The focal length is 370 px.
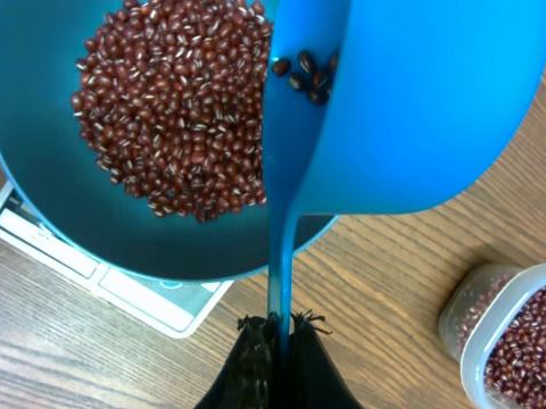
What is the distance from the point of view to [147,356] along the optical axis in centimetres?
28.0

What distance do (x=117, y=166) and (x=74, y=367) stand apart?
0.548 ft

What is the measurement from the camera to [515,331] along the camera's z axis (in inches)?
11.60

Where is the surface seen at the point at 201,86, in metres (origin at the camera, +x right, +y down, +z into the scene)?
(-0.039, -0.064, 0.203)

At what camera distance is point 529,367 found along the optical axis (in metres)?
0.291

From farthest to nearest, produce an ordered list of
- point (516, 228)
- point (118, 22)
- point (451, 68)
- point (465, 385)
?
point (516, 228)
point (465, 385)
point (118, 22)
point (451, 68)

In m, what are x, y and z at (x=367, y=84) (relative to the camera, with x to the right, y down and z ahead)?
(0.018, -0.023, 0.069)

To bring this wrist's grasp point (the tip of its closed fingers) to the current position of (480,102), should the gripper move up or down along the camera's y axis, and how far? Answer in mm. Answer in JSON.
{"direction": "up", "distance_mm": 55}

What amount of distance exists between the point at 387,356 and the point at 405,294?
0.182 feet

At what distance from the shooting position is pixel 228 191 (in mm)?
217

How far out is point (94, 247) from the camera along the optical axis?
16.7 centimetres

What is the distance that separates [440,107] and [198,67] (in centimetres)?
15.8

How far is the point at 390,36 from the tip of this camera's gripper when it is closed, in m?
0.073

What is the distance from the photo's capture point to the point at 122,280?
0.253m

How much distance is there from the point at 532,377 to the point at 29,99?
39.3 centimetres

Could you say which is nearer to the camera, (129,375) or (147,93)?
(147,93)

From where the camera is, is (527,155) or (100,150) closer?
(100,150)

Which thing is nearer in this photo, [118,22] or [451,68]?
[451,68]

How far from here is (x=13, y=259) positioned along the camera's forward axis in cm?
25.8

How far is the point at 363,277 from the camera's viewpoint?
292 millimetres

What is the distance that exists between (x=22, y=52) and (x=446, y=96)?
17.6 centimetres

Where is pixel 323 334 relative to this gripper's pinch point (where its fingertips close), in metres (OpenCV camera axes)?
(0.037, 0.071, 0.201)

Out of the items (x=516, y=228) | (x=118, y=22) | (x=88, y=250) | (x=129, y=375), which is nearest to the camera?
(x=88, y=250)

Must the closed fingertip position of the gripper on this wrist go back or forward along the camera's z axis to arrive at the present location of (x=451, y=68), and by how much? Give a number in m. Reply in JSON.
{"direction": "back", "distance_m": 0.025}

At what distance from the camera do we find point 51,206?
0.541ft

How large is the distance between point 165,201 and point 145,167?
0.022 m

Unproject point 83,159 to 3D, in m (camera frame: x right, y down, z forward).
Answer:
(-0.100, -0.024, 0.199)
